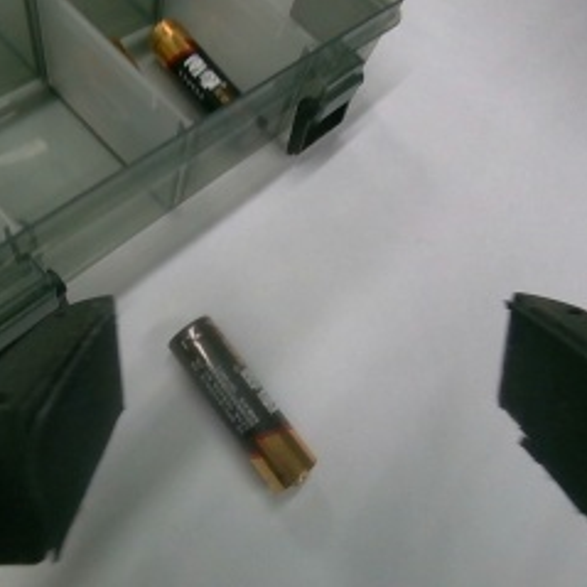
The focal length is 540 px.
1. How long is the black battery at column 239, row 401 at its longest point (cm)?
4.9 centimeters
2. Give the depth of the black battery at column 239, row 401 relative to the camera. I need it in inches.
5.4 inches
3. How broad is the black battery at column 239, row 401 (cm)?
1.3 centimeters
